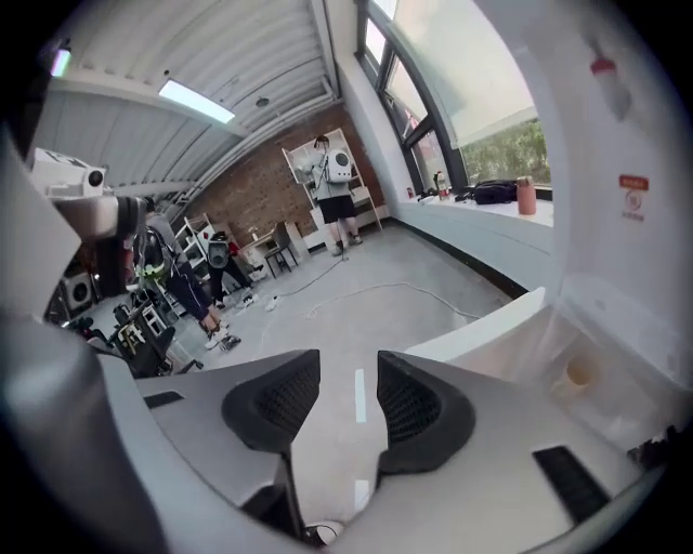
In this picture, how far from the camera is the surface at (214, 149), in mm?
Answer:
2295
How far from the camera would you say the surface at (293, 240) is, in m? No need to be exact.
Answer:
3.04
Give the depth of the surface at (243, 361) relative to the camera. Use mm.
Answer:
983
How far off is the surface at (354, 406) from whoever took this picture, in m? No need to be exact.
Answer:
0.52
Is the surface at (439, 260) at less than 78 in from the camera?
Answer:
yes
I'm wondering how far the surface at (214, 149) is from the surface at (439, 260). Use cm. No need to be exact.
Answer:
429
